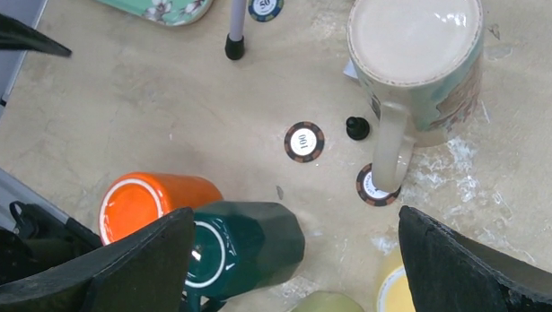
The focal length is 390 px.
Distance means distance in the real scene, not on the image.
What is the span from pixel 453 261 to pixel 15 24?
0.349 metres

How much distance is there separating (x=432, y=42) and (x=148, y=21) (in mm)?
374

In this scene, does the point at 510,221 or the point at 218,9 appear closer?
the point at 510,221

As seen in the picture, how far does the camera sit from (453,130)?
0.992 ft

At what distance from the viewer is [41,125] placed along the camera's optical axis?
530 mm

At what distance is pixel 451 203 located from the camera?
0.317 m

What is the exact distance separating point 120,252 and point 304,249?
279 mm

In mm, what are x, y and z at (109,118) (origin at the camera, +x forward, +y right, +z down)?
(482, -200, -45)

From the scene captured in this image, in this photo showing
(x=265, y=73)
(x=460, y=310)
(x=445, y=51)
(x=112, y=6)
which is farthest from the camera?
(x=112, y=6)

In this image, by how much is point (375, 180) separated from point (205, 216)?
12.7 centimetres

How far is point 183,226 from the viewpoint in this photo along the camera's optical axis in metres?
0.133

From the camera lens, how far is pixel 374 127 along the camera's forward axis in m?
0.352

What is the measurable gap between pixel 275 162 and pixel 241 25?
140 millimetres

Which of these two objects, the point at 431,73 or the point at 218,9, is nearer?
the point at 431,73

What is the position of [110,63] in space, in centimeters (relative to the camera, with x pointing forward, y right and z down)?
(49.4, -20.3, -11.4)

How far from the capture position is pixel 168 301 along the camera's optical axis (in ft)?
0.393

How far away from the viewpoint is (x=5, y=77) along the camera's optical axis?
609mm

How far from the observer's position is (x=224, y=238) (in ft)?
0.892

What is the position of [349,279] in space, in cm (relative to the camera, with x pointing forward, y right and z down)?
(34.1, 6.6, 11.0)

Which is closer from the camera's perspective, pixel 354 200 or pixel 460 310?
pixel 460 310

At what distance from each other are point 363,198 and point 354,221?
0.023m

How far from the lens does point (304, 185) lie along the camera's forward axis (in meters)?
0.371

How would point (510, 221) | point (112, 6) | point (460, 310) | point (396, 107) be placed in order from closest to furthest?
point (460, 310)
point (396, 107)
point (510, 221)
point (112, 6)
